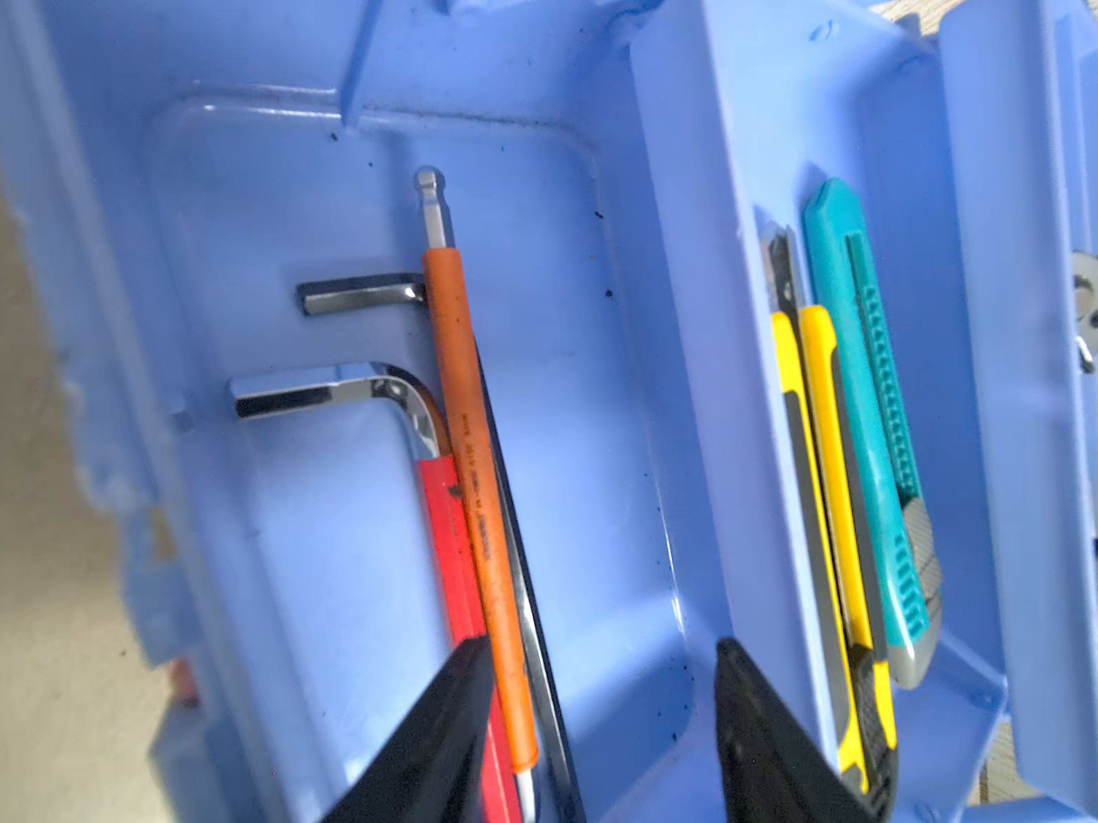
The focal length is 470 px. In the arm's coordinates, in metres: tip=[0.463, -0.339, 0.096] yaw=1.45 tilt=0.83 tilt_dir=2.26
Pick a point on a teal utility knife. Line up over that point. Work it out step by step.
Teal utility knife: at (834, 214)
Going straight down, the gripper lands at: (475, 597)
Error right in the picture ≈ 0.081 m
Error up in the picture ≈ 0.107 m
Picture right, in the arm's axes = (cos(yaw), sin(yaw)) = (cos(1.45), sin(1.45)) = (0.121, 0.993)
Picture up, in the arm's axes = (-sin(yaw), cos(yaw)) = (-0.993, 0.121)
Move = error right * picture right + error up * picture up = 0.081 * (0.121, 0.993) + 0.107 * (-0.993, 0.121) = (-0.096, 0.093) m
Goal = tip + move = (0.463, -0.339) + (-0.096, 0.093) = (0.367, -0.246) m
Length of the move = sqrt((-0.096)^2 + 0.093^2) = 0.134 m
Lined up before the move (within 0.02 m)? 0.134 >= 0.02, so no
